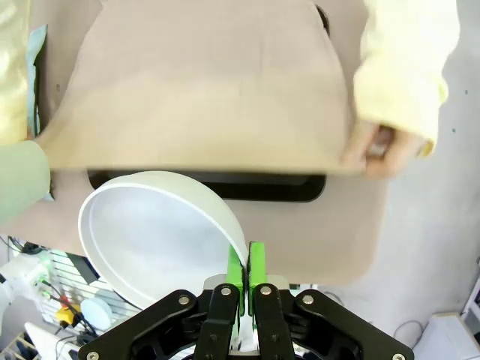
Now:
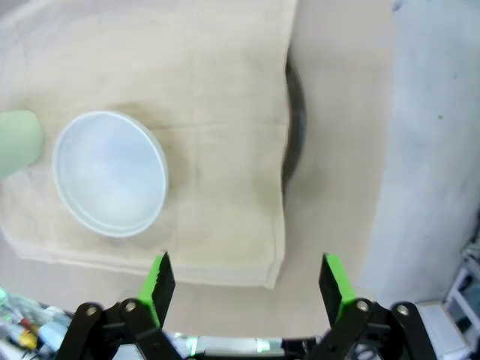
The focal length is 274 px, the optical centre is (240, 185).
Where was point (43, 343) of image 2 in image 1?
[79, 320]
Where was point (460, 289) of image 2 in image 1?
[476, 301]
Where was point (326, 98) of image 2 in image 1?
[352, 89]
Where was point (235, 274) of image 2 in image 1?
[287, 217]
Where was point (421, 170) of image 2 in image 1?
[438, 181]
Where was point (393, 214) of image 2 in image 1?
[412, 222]
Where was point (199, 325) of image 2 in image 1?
hidden
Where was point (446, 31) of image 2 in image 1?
[457, 52]
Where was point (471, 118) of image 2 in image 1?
out of view
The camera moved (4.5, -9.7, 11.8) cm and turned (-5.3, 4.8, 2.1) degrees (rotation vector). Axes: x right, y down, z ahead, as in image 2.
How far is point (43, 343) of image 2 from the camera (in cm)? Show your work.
Same point in image 1: (79, 320)
Lens distortion: too large to triangulate
Depth by eye: about 60.8 cm
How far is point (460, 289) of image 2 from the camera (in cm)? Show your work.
Same point in image 1: (476, 301)
Lens distortion: too large to triangulate
Depth by eye: about 141.2 cm
